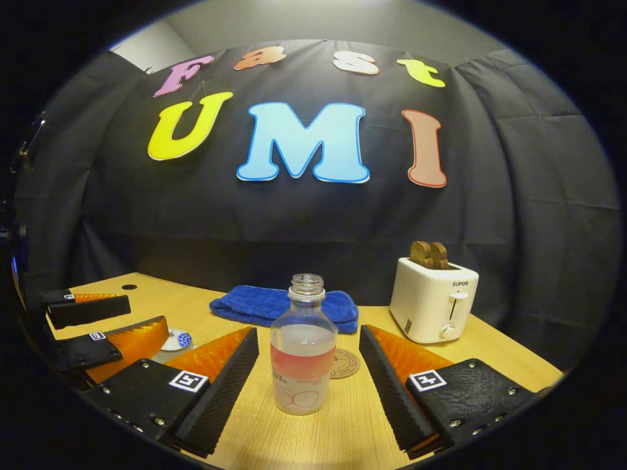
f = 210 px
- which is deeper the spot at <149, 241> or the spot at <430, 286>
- The spot at <149, 241>
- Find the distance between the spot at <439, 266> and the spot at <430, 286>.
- About 0.090 m
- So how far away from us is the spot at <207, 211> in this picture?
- About 0.533 m
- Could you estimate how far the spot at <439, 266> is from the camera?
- About 0.368 m
